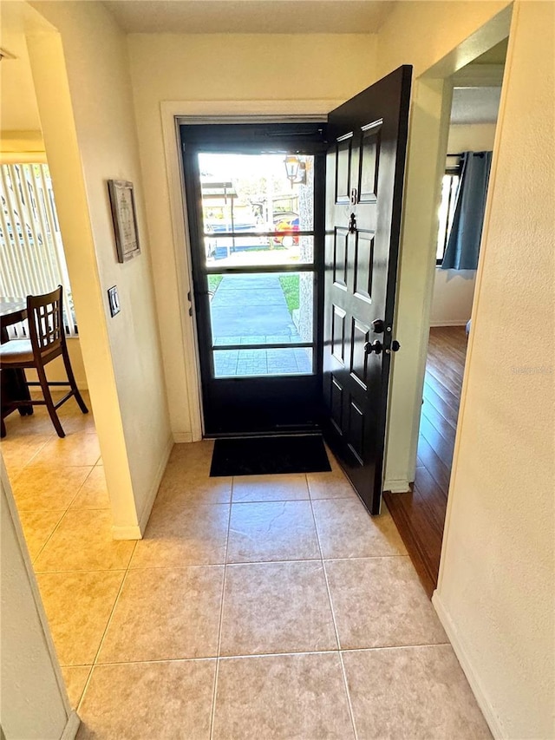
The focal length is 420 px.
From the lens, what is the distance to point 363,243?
203 centimetres

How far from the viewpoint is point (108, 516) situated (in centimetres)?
230

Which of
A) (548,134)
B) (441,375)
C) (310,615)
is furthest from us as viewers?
(441,375)

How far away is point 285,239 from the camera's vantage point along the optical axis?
8.87ft

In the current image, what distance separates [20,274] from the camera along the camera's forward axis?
12.2ft

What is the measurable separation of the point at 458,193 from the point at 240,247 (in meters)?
3.79

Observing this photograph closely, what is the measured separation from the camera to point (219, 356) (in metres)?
2.95

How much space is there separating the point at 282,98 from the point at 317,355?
1.56 meters

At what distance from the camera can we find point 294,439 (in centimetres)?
303

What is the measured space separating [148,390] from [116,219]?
95 cm

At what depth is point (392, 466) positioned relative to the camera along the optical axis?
2.40 meters

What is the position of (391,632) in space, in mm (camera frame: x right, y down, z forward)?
(443, 1021, 1633)

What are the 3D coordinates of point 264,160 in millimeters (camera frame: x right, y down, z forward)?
(-76, -1266, 2535)

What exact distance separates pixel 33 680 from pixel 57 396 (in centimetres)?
300

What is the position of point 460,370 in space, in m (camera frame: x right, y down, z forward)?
(1.83, 0.00, 4.22)

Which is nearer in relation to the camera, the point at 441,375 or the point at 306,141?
the point at 306,141

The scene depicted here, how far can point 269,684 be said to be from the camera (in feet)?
4.82

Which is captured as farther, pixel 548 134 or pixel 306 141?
pixel 306 141

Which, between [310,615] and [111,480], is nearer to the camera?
[310,615]

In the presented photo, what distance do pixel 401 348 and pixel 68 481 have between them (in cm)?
216

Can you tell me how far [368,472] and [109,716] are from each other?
1436 mm

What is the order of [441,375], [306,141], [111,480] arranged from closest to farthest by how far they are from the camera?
[111,480]
[306,141]
[441,375]

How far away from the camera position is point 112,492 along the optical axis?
2.06 metres
